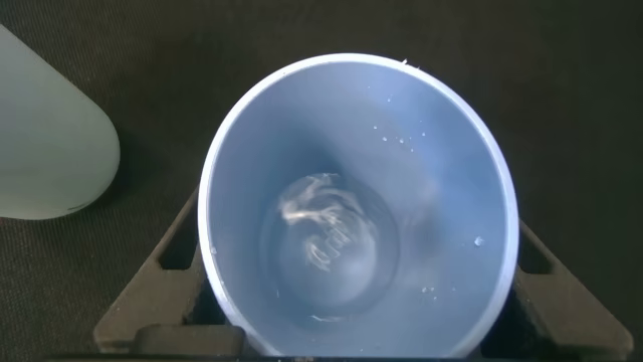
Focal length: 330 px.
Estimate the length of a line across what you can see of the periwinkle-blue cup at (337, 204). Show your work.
Real size ≈ 7.3 cm
Opposite edges: (199, 204), (516, 206)
Size in pixels = √((516 − 199)² + (206 − 204)²) = 317 px
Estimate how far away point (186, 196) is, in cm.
18.0
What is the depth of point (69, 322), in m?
0.16
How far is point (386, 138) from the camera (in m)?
0.11
